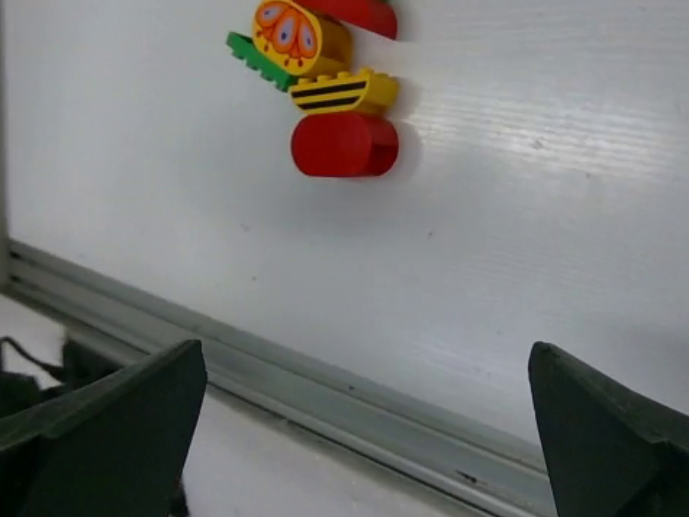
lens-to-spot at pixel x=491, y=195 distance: 32.5cm
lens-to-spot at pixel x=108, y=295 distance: 58.2cm
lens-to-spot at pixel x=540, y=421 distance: 13.5cm
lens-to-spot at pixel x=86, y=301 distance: 60.9cm
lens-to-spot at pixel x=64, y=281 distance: 63.2cm
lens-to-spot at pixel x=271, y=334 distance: 44.4cm
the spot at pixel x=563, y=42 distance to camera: 29.4cm
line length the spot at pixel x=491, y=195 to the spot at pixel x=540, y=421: 20.8cm
